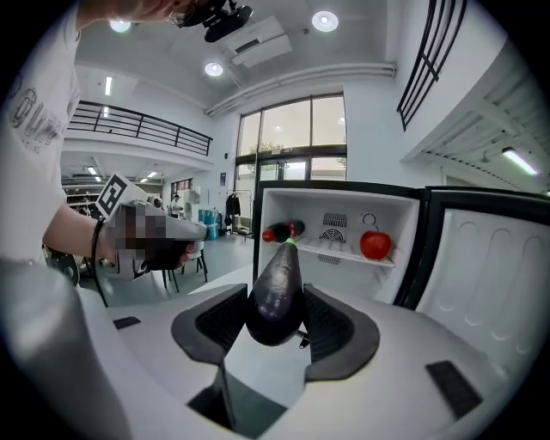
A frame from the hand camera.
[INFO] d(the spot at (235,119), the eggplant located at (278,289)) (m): 5.20
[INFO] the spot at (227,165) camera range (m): 3.91
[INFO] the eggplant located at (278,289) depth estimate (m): 0.10
